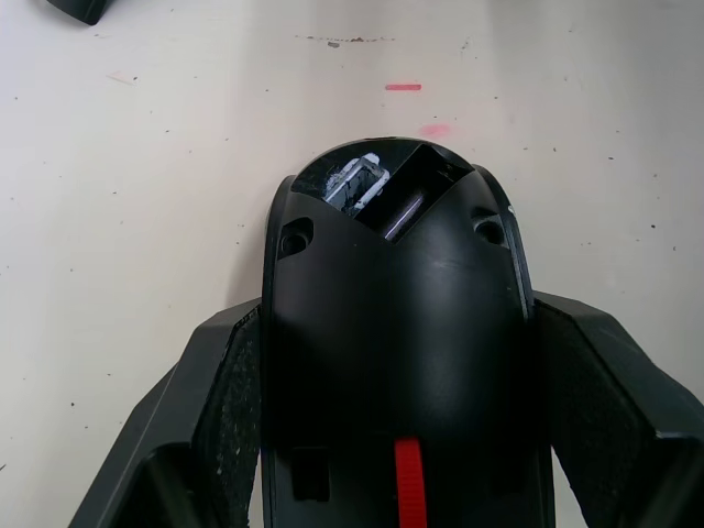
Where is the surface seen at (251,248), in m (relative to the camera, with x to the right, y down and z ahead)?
(-0.029, -0.005, 0.122)

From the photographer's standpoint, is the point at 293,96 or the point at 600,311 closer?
the point at 600,311

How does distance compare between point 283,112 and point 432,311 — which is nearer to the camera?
point 432,311

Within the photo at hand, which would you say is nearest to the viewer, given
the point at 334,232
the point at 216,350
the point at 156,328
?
the point at 216,350

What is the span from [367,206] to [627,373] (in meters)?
0.059

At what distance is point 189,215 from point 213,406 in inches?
3.22

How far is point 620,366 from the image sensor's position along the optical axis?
0.062 meters

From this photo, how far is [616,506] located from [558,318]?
2.9cm

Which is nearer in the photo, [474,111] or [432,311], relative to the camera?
[432,311]

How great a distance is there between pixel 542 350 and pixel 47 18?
0.212 meters

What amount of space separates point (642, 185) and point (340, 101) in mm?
92

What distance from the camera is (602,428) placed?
0.206 feet

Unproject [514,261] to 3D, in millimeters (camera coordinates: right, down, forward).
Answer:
(33, -1, 91)

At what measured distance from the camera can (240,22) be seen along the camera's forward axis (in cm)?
15.7

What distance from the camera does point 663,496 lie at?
5.6 cm

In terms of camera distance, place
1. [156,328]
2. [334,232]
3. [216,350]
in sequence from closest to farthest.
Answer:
[216,350]
[334,232]
[156,328]

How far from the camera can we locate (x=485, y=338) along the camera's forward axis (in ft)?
0.272

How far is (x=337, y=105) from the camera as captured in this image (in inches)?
5.47

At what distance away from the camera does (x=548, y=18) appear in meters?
0.145

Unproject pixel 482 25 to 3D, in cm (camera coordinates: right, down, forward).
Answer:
(4.2, -8.0, 14.6)

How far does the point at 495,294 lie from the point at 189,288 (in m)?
0.080

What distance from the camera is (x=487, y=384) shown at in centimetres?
8.0

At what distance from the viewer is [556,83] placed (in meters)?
0.135
